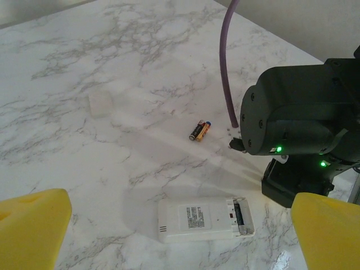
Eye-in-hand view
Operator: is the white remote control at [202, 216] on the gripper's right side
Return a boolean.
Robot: True
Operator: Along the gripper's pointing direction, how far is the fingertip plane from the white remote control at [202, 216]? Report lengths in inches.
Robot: 5.0
